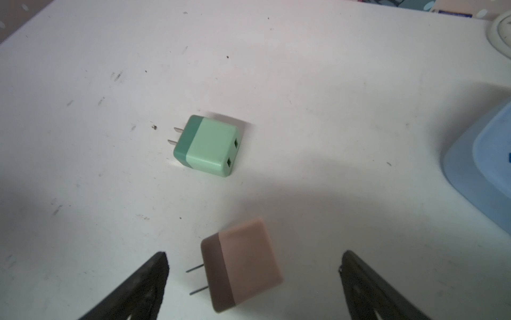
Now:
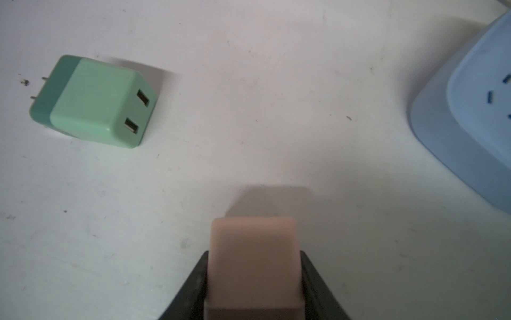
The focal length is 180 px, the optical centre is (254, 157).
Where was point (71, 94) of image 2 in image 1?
[197, 141]
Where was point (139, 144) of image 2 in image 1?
[229, 174]
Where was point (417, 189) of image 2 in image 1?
[452, 227]
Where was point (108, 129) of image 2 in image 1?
[220, 165]
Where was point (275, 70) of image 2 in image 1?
[327, 123]
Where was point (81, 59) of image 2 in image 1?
[203, 118]
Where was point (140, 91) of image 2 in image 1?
[236, 139]
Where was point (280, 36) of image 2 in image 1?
[330, 97]
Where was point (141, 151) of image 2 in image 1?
[230, 179]
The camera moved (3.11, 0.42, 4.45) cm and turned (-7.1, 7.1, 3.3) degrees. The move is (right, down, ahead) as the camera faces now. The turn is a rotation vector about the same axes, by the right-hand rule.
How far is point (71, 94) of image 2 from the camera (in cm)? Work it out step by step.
In image 1: (197, 141)
Lens distortion: small
With the camera's turn undone = (197, 141) rotated by (7.1, -7.1, -3.3) degrees = (168, 121)
Disparity in x = 168 − 71 = 97 px
Pixels from centre = 168 − 254 = -86 px
Depth = (focal length × move right − pixels from centre × move ahead) / disparity = (180 × 3.11 − (-86) × 4.45) / 97 = (559.8 − (-382.7)) / 97 = 942.5 / 97 = 9.7 cm
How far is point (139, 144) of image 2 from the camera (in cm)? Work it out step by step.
In image 1: (229, 174)
Lens distortion: small
With the camera's turn undone = (229, 174) rotated by (7.1, -7.1, -3.3) degrees = (206, 154)
Disparity in x = 206 − 139 = 67 px
Pixels from centre = 206 − 254 = -48 px
Depth = (focal length × move right − pixels from centre × move ahead) / disparity = (180 × 3.11 − (-48) × 4.45) / 67 = (559.8 − (-213.6)) / 67 = 773.4 / 67 = 11.5 cm
